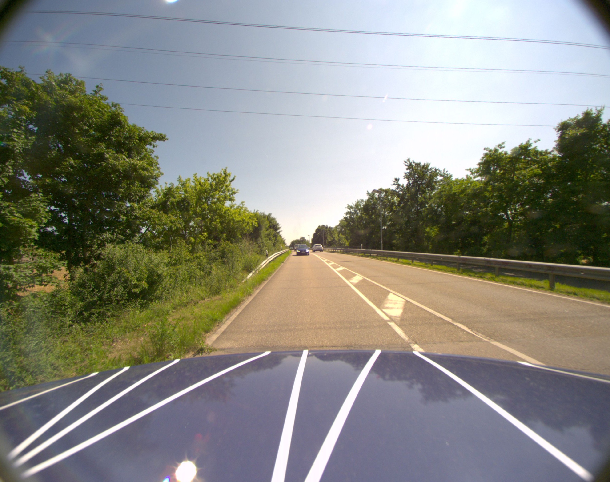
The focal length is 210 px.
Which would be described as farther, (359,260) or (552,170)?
(359,260)

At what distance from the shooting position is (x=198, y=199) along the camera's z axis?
1285 centimetres

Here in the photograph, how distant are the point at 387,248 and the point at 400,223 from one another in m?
4.19

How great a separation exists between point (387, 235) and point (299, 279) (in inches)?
944

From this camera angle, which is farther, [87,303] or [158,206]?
[158,206]

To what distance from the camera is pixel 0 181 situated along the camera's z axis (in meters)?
4.92

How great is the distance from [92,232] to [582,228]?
66.2ft

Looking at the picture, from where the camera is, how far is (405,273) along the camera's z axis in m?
11.3

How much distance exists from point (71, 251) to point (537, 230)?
20.1m

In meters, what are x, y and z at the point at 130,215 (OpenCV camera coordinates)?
(-7.59, -1.19, 9.26)

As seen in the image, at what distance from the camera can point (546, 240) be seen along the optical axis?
34.8 feet

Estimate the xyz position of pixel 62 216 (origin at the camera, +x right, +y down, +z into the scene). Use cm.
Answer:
(-821, -89, 723)

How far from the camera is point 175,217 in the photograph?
434 inches

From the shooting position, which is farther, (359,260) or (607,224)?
(359,260)

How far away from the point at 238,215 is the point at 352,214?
30149mm

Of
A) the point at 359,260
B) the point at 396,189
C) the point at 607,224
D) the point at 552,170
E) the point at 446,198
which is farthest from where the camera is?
the point at 396,189

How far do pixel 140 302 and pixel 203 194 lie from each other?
8.49 meters

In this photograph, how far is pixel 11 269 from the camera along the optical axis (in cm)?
502

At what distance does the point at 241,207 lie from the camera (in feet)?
52.8

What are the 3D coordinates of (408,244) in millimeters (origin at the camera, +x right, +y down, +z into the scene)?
(11701, 83, 24504)

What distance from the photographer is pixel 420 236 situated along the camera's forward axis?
23688 millimetres

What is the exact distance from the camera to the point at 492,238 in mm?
14274

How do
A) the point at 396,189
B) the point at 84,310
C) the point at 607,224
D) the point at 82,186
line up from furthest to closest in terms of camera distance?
the point at 396,189 > the point at 607,224 > the point at 82,186 > the point at 84,310
